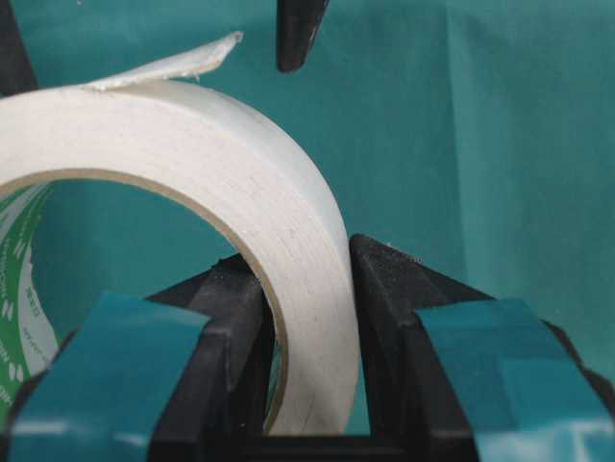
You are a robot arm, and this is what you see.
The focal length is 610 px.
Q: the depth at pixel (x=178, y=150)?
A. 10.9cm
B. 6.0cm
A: A.
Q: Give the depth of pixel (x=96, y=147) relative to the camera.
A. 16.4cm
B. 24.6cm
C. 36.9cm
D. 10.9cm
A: D.
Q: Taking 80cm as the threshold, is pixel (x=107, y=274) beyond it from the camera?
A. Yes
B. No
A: B.
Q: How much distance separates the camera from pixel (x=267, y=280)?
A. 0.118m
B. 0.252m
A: A.
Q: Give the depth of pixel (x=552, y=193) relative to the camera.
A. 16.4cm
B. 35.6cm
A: B.
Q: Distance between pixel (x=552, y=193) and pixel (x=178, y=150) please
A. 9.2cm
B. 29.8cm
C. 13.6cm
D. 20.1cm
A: B.
